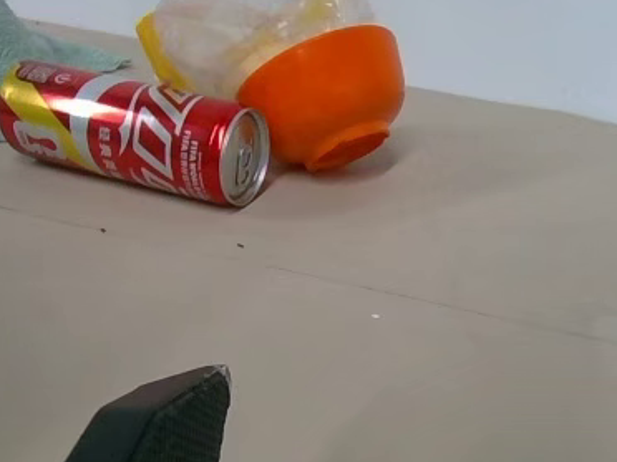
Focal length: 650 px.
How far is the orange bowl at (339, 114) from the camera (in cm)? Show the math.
True size ≈ 7.7 cm
Edge pixels: (303, 42), (361, 158)
Apparent size = √((361 − 303)² + (158 − 42)²) = 130 px
Depth = focal length × true size / apparent size = 650 × 7.7 / 130 = 38.5 cm
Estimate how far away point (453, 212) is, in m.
0.36
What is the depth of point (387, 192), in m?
0.37
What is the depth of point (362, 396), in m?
0.23
